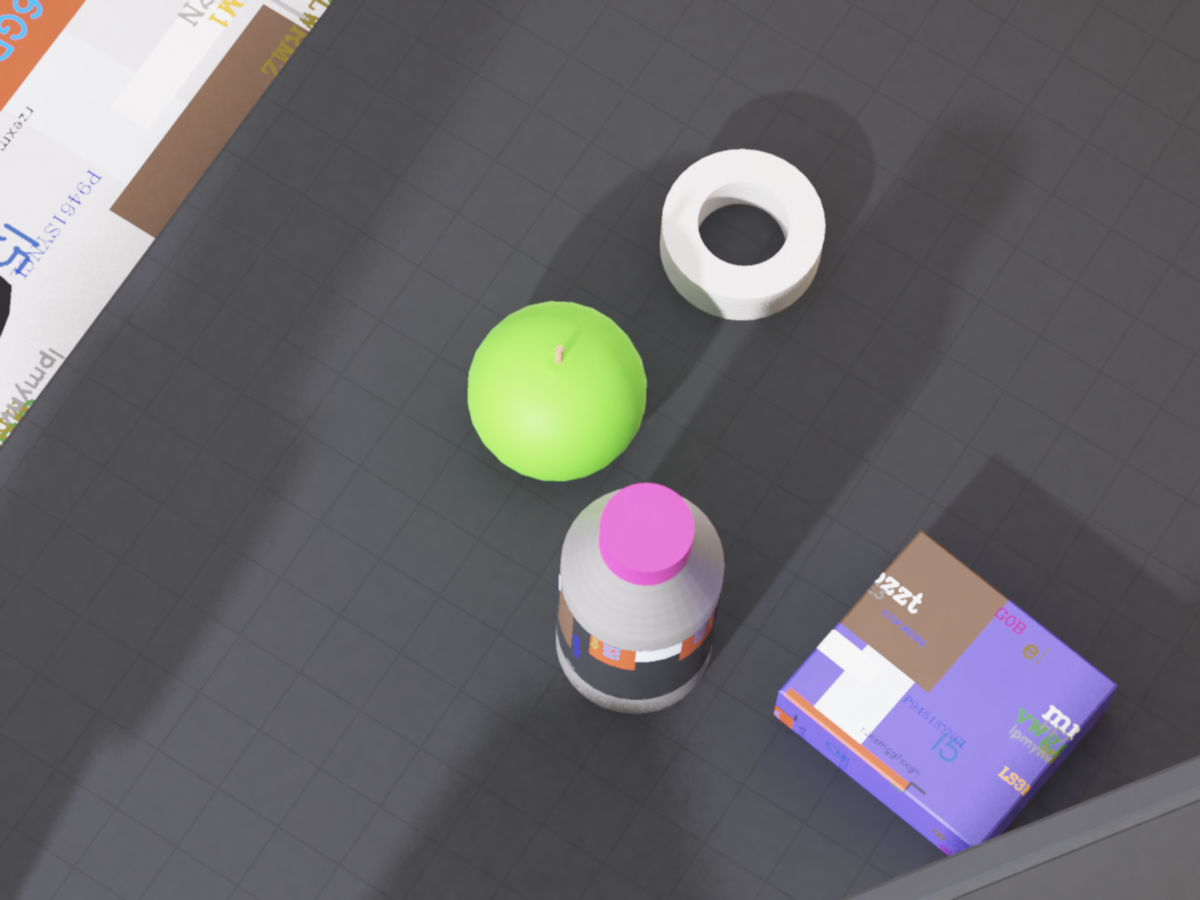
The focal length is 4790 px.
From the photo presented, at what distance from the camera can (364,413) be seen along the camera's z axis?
164.5 cm

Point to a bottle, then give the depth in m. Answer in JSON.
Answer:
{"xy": [638, 598], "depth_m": 1.527}

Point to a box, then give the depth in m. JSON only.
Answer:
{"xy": [944, 698], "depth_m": 1.586}

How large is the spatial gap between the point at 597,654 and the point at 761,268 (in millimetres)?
165

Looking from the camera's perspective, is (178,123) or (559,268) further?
(178,123)

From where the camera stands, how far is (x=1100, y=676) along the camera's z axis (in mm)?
1590

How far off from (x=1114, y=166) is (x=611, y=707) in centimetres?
26.9

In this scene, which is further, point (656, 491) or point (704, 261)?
point (704, 261)

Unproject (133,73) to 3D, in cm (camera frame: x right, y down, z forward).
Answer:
(-23.4, -18.9, 240.9)

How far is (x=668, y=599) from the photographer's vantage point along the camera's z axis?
1.529 metres

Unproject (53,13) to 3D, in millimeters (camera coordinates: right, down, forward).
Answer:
(-276, -220, 2420)

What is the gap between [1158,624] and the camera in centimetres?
162.6

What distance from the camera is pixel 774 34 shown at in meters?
1.701

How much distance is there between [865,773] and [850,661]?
3.7 cm

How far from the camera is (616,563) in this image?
151.3cm

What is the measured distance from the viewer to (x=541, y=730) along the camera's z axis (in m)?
1.606

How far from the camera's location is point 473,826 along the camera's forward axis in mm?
1593

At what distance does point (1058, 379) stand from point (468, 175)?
21.8 cm
